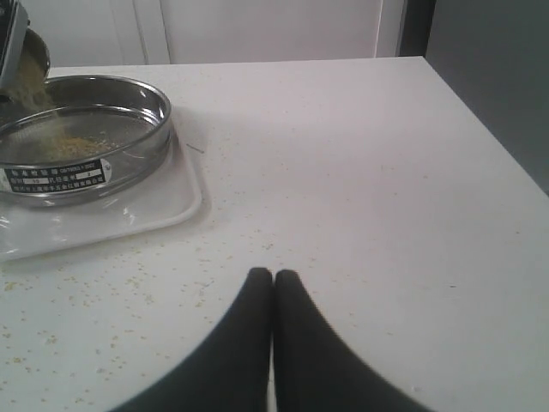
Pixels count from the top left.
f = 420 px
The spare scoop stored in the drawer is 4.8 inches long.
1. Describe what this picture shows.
A tilted container pours tan grains into a round metal pan on a whitish tray, with scattered grains on a white tabletop and dark gripper fingers at the bottom.
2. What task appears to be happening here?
Grainy material is being poured from a container into a round metal pan or sieve.
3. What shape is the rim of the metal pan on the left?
The rim of the metal pan is round.
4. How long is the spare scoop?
The spare scoop is 4.8 inches long.
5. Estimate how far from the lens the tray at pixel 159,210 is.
391 mm.
